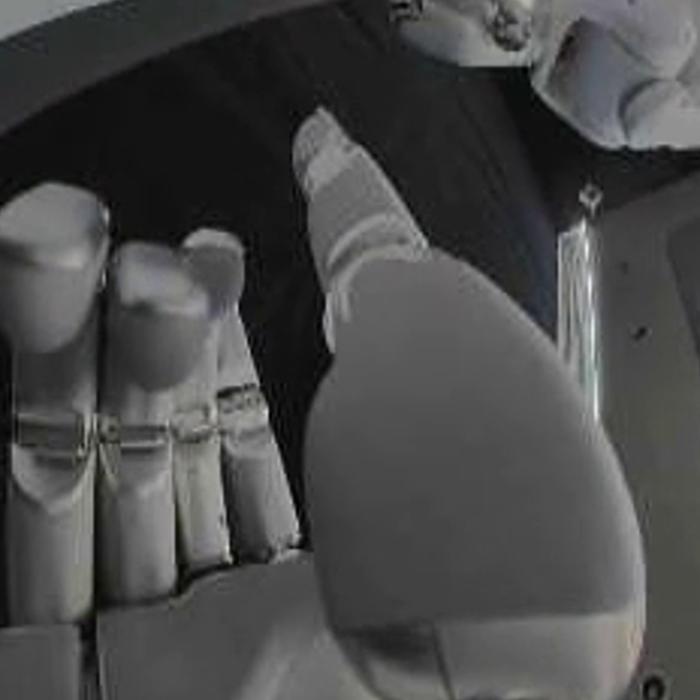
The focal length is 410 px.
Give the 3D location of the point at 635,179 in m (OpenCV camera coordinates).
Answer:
(2.171, -0.978, 2.558)

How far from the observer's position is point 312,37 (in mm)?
997

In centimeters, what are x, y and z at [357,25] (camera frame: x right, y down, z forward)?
(4.4, -85.7, 117.9)

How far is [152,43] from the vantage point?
30.7 centimetres

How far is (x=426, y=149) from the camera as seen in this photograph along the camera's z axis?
1.431 metres

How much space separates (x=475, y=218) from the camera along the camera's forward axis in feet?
5.541

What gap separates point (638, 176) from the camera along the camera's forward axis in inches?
100.05

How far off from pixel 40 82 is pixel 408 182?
3.944ft

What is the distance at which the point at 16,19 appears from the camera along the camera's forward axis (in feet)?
0.462

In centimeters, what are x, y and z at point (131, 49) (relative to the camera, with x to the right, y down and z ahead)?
(-19.0, -21.4, 28.5)

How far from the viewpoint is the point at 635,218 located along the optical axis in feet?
8.217

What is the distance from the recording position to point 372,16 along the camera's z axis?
126.9cm

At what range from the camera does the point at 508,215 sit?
6.729 ft

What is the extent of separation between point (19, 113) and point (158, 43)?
155 mm
